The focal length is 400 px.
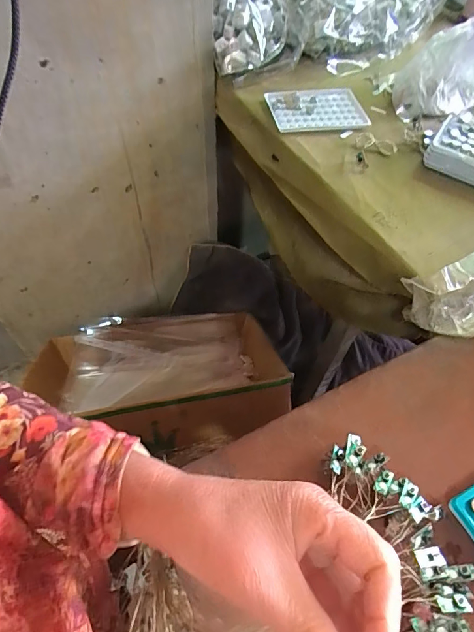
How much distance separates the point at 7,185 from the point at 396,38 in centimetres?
67.0

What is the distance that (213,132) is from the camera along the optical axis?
672mm

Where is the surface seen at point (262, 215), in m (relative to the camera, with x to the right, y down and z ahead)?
(0.046, -0.177, 0.706)

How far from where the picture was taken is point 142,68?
0.551 meters

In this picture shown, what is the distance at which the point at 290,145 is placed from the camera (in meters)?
0.520

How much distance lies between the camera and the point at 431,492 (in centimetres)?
32.3

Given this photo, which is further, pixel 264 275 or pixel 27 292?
pixel 264 275

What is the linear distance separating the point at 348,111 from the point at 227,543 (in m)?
0.574

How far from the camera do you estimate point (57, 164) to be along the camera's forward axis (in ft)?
1.942

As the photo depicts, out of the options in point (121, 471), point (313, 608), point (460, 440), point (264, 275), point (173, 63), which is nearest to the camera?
point (313, 608)

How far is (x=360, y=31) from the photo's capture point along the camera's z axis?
629mm

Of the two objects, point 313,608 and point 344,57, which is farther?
point 344,57

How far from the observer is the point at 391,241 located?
0.421m

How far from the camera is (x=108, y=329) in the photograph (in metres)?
0.851

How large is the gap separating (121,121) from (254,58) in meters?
0.215

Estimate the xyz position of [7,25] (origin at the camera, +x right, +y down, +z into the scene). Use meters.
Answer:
(-0.251, -0.318, 0.437)

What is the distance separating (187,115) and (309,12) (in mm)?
232

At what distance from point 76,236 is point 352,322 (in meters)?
0.482

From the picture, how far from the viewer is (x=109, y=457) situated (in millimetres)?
229

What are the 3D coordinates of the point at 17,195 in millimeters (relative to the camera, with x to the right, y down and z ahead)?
(-320, -176, 585)

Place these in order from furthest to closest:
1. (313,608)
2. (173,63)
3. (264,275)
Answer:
(264,275), (173,63), (313,608)

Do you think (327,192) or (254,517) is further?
(327,192)

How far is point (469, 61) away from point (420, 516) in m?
0.610
